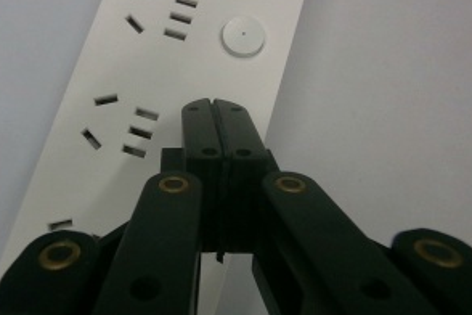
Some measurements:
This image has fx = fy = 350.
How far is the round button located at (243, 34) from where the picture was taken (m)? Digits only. 0.117
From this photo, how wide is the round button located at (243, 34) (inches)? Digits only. 0.6
